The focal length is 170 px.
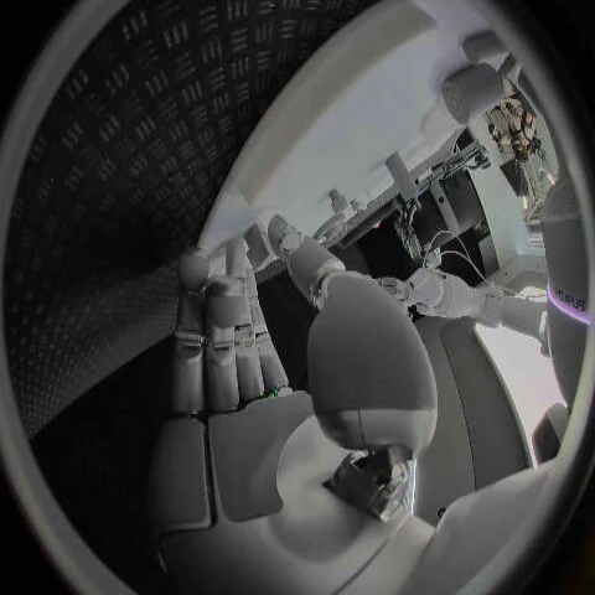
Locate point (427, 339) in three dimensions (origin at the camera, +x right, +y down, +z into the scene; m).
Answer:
(2.311, 0.576, 2.291)

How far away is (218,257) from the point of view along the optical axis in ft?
0.417

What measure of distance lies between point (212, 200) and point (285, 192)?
0.129 feet

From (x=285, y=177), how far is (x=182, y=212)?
0.053 metres

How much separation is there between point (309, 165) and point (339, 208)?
0.172ft

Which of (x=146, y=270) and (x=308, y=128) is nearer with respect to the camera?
(x=308, y=128)

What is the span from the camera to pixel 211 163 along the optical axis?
58mm

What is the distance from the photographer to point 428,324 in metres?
2.420

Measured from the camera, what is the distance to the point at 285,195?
0.276 feet

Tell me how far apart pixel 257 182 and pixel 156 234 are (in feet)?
0.181

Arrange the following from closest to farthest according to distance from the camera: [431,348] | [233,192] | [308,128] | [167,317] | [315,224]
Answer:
1. [308,128]
2. [233,192]
3. [167,317]
4. [315,224]
5. [431,348]

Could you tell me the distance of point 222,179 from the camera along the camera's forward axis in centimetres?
7.0

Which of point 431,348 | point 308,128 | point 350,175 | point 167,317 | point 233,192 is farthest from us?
point 431,348

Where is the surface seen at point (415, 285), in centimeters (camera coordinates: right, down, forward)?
(37.5, -2.8, 42.7)

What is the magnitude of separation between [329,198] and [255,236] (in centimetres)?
6.7

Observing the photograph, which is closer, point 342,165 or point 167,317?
point 342,165

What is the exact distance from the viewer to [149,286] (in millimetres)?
91

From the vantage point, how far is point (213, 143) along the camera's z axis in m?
0.051

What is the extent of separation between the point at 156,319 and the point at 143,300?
0.049m

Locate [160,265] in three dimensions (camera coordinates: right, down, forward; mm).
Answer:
(-84, -16, 86)

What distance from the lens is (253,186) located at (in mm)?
68

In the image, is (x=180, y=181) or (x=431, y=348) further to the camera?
(x=431, y=348)

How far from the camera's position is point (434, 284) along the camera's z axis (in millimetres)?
385
